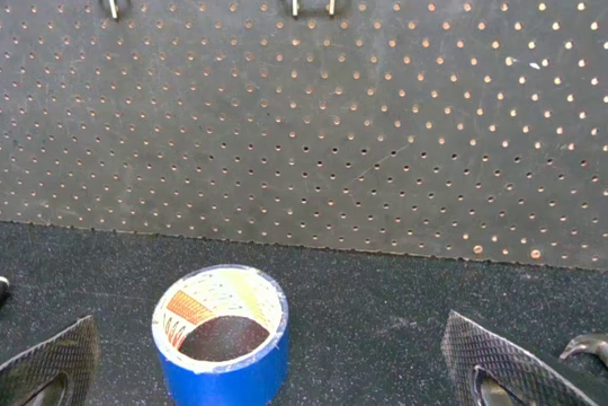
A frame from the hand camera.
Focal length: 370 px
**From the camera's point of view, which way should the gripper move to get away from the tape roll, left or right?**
right

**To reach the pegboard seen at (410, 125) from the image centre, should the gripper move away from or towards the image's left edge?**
away from

